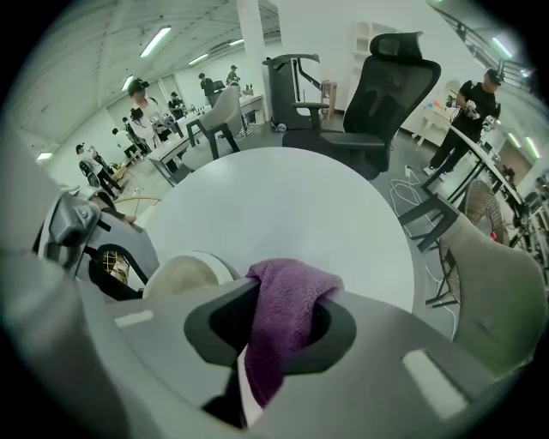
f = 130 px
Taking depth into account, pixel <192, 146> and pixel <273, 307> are 1.384 meters apart.
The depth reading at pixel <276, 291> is 0.081 meters.
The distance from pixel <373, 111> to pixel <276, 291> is 0.900 meters.
